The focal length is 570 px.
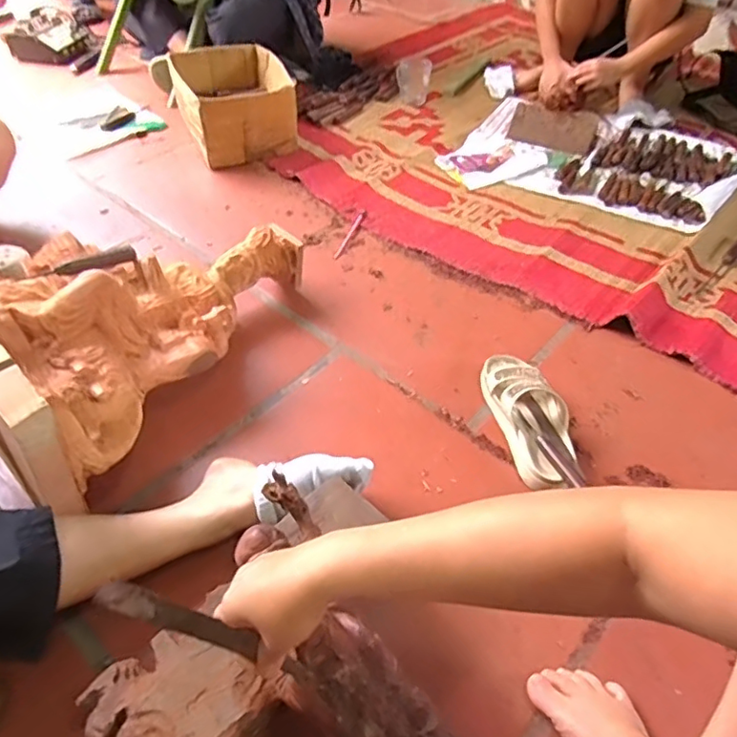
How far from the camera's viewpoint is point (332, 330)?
0.966m

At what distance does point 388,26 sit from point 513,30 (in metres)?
0.452

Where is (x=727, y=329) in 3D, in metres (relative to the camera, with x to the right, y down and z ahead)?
(0.616, -0.066, 0.976)

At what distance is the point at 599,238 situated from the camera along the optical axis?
1153mm

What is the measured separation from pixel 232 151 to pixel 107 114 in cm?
42.2

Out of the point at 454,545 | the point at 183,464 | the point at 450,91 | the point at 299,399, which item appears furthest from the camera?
the point at 450,91

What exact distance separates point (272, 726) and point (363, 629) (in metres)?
0.161

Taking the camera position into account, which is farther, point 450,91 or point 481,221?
point 450,91

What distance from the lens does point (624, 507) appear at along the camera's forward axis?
32.8 cm

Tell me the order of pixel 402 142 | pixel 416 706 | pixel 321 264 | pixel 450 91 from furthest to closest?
pixel 450 91 → pixel 402 142 → pixel 321 264 → pixel 416 706

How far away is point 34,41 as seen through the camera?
1632mm

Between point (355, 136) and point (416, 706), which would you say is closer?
point (416, 706)

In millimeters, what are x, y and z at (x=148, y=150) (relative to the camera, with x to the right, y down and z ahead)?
(-529, -524, 1369)

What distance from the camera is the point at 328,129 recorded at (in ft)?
4.741

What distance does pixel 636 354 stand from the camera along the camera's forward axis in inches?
36.47

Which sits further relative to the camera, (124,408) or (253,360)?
(253,360)

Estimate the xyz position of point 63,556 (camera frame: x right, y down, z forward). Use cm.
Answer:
(-31.5, 19.4, 58.9)

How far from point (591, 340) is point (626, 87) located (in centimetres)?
97.6

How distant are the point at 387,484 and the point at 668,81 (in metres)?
1.620

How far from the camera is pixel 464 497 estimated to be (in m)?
0.746

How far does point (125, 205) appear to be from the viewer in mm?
1177

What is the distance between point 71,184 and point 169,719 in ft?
3.755

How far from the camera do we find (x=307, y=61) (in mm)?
1611
